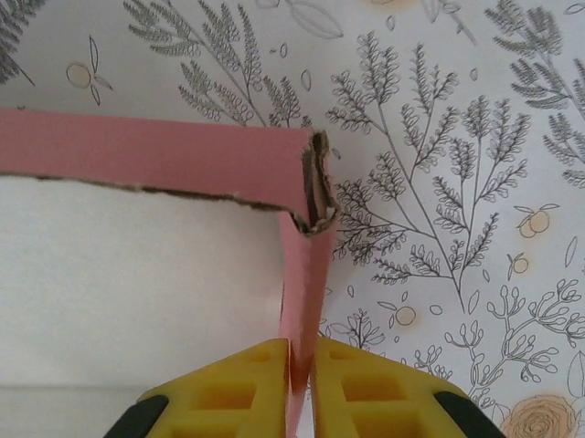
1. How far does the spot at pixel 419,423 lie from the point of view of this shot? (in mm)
58
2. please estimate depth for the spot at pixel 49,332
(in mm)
140
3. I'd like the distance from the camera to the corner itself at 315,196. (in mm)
56
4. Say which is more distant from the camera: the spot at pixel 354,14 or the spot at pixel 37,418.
spot at pixel 37,418
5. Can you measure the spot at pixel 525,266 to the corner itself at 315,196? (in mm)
142
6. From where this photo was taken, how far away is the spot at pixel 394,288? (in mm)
153
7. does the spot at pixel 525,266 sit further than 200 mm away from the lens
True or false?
false
